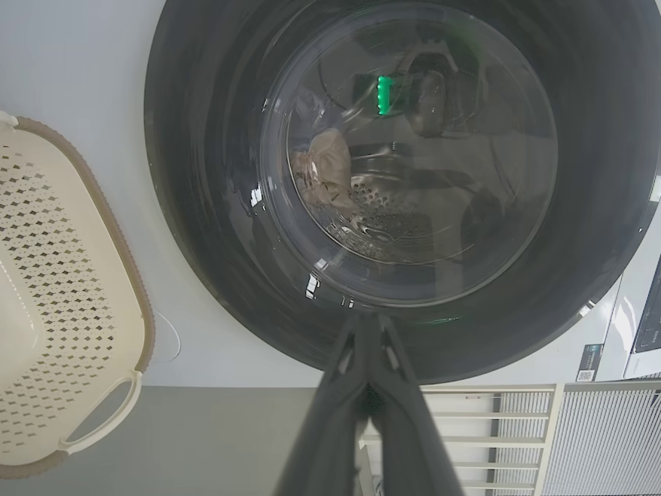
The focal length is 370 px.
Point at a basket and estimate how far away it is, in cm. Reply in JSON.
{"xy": [25, 319], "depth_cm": 41.4}
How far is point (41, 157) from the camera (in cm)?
33.7
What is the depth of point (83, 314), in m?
0.43
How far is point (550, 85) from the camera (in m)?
0.31
